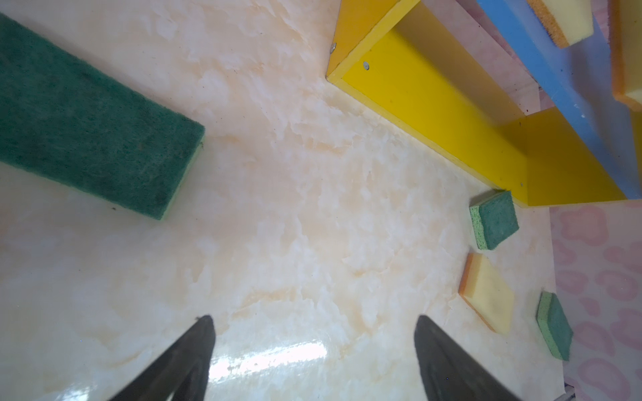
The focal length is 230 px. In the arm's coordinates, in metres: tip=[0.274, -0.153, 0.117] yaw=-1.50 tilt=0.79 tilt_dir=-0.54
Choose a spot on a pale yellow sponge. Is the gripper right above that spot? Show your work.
Pale yellow sponge: at (487, 293)
Where the gripper would land: (244, 284)
Gap right in the image ~ 0.351 m
Gap up in the image ~ -0.043 m
Image right, in the arm's axes = (cos(yaw), sin(yaw)) = (cos(-1.50), sin(-1.50)) = (0.071, -0.997)
Image up, in the arm's axes = (-sin(yaw), cos(yaw)) = (0.997, 0.071)
Move = gap right * image right + gap up * image up = 0.351 * (0.071, -0.997) + (-0.043) * (0.997, 0.071) = (-0.018, -0.353) m
Target = tip + move = (0.274, -0.153) + (-0.018, -0.353) = (0.256, -0.506) m
Distance to move = sqrt((-0.018)**2 + (-0.353)**2) = 0.353 m
Lined up (within 0.02 m)? 0.353 >= 0.02, so no
